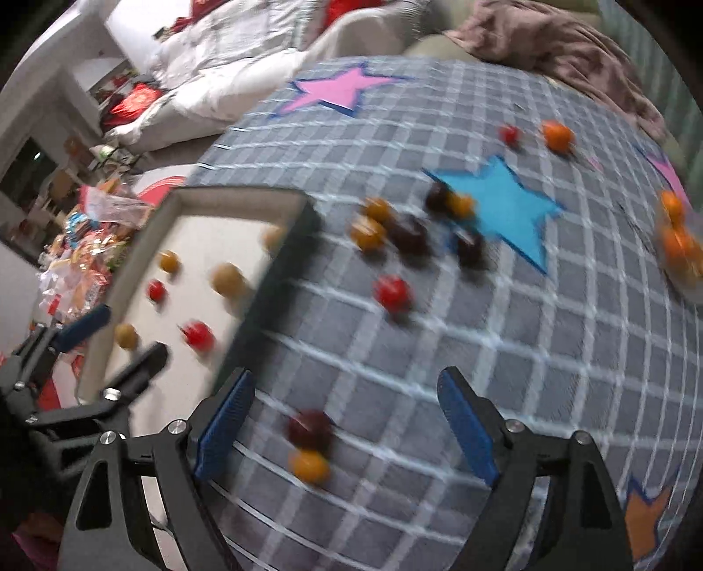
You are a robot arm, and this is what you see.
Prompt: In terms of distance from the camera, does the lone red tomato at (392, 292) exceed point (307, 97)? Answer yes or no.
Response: No

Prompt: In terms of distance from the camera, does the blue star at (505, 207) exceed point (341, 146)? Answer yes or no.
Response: No

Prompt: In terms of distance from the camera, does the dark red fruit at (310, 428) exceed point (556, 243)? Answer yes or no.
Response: No

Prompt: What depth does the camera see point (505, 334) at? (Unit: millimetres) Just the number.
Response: 148

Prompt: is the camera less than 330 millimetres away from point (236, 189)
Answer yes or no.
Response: Yes

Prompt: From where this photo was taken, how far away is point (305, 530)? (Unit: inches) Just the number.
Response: 5.0

